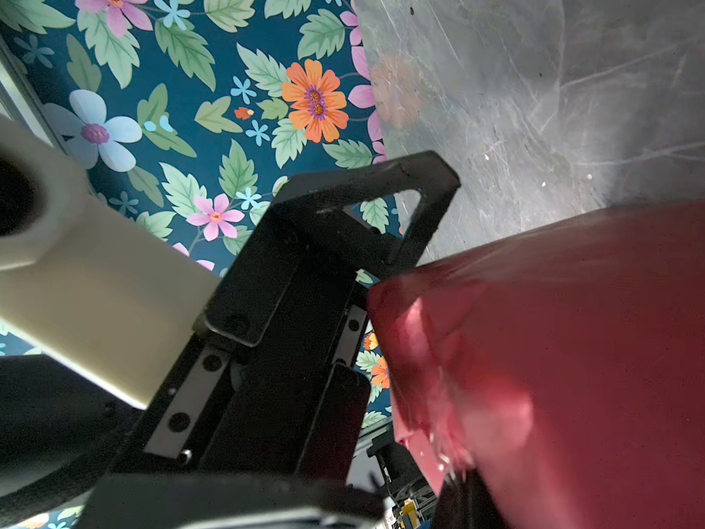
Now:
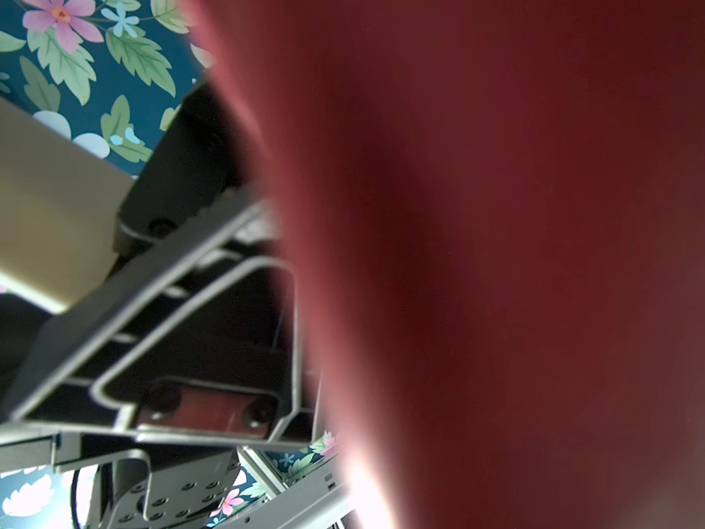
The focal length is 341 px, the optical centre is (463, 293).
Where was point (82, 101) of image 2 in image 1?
[122, 84]
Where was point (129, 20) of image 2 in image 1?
[180, 12]
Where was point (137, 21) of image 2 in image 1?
[188, 14]
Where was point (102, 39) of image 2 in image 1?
[151, 27]
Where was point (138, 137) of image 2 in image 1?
[172, 126]
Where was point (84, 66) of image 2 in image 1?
[130, 51]
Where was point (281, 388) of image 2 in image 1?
moved
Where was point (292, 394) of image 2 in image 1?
moved
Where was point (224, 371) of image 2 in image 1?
moved
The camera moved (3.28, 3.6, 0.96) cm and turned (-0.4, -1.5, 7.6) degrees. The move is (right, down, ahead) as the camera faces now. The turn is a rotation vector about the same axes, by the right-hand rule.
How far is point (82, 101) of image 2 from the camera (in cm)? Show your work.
Match in image 1: (122, 84)
Lens distortion: small, but non-square pixels can throw off triangulation
Depth by eye: about 42.5 cm
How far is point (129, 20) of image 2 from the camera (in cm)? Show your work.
Match in image 1: (180, 12)
Lens distortion: small, but non-square pixels can throw off triangulation
Depth by eye: about 42.2 cm
